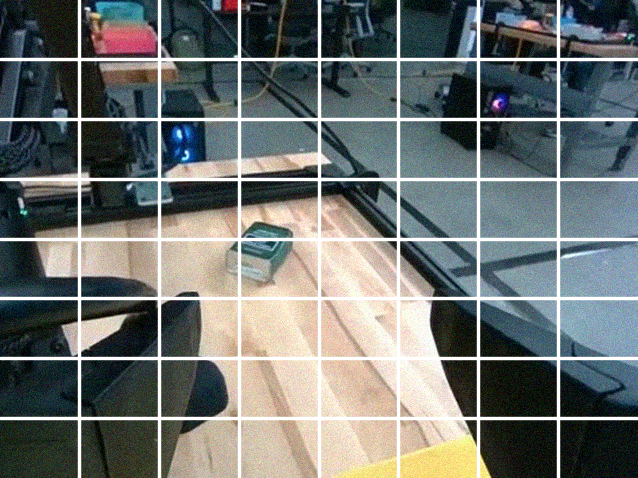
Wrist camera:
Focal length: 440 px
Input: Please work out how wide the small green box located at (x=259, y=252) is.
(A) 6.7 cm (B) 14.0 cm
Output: A
